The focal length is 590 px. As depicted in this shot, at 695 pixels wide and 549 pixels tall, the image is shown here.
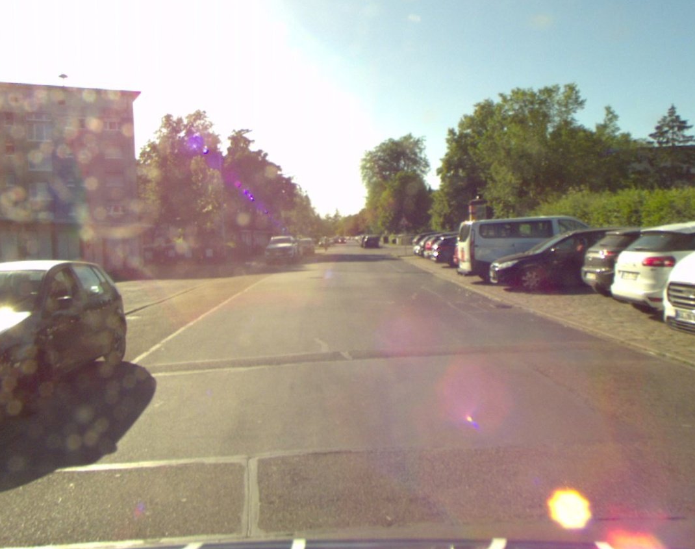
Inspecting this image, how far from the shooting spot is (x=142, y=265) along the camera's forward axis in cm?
3766

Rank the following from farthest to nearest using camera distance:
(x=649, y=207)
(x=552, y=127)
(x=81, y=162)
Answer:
(x=81, y=162) > (x=552, y=127) > (x=649, y=207)

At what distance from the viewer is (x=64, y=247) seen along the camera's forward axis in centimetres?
2726

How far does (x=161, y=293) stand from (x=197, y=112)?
47.0 metres

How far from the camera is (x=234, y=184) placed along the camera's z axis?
54.0m

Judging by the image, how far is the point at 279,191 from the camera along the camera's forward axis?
59818 mm

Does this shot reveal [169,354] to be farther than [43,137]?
No

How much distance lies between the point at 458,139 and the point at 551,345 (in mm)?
67310

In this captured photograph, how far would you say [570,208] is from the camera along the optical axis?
28547 mm

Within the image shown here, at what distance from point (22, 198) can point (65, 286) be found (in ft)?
169

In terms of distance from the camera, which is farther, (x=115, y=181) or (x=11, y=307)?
(x=115, y=181)

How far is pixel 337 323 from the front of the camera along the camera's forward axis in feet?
37.0

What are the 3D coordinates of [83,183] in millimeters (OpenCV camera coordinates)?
(-24990, -8504, 53191)

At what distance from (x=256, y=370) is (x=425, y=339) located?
299cm

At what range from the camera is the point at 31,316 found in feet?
20.4

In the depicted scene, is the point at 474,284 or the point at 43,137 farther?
the point at 43,137

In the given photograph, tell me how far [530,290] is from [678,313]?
792cm

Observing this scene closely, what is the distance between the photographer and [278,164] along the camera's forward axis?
6135cm

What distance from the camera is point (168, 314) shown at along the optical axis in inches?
555

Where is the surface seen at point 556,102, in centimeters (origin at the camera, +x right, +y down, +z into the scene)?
(1196, -999, 3495)

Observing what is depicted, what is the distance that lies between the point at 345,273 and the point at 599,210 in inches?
433

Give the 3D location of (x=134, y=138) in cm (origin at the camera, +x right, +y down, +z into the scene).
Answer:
(-2093, -1322, 5533)

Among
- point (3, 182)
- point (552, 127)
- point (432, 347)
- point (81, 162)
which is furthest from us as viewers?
point (81, 162)
